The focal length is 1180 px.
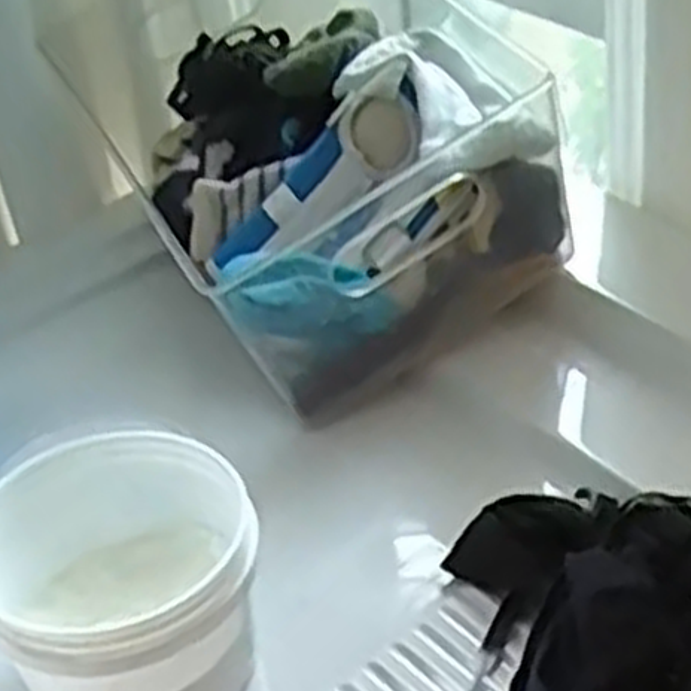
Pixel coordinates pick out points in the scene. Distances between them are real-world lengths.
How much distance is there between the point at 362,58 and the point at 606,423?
325 mm

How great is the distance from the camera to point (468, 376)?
74.9 centimetres

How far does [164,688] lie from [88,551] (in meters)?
0.097

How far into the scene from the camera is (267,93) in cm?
78.6

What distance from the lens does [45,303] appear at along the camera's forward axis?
2.901 ft

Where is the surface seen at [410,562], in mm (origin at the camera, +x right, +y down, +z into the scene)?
(44, 146, 788)

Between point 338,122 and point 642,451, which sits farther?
point 642,451

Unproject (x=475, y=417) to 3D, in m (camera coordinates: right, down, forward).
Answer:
(0.085, 0.047, 0.765)

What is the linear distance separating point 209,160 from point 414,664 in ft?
1.212

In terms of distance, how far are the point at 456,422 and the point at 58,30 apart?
15.14 inches

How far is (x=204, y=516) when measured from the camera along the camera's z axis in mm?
606

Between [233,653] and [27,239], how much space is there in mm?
482

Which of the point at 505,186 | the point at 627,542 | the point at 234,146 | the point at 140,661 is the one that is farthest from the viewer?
the point at 234,146

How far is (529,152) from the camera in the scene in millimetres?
671

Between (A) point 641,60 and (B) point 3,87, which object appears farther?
(B) point 3,87

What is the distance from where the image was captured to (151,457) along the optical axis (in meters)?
0.572

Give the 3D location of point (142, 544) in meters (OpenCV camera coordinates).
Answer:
(-0.101, 0.100, 0.600)

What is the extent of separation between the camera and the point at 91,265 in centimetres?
90.8

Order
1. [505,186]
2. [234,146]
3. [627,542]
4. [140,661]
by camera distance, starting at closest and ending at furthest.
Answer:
[140,661] → [627,542] → [505,186] → [234,146]

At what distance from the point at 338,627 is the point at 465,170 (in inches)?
12.68

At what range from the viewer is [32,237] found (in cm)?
92.9

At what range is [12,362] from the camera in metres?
0.813

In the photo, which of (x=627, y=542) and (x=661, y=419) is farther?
(x=661, y=419)
